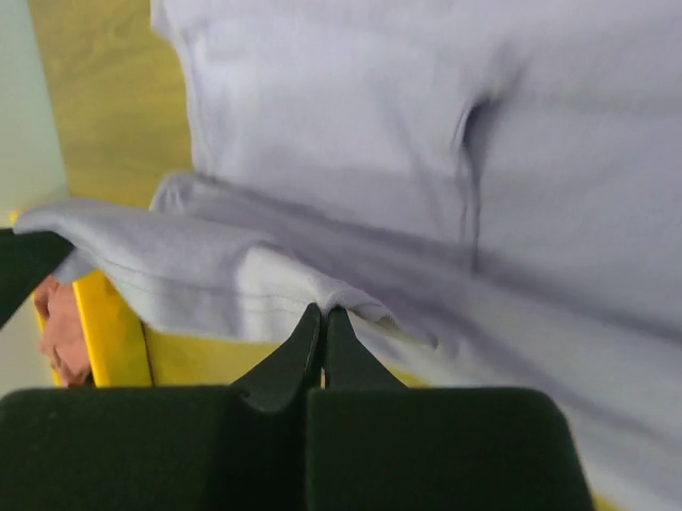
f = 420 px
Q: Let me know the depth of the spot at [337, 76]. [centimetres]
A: 20 centimetres
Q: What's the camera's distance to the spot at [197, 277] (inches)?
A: 7 inches
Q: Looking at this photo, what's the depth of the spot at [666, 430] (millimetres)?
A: 143 millimetres
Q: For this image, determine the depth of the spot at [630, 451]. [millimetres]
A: 150 millimetres
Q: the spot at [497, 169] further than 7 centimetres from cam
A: Yes
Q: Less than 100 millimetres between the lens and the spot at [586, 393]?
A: No
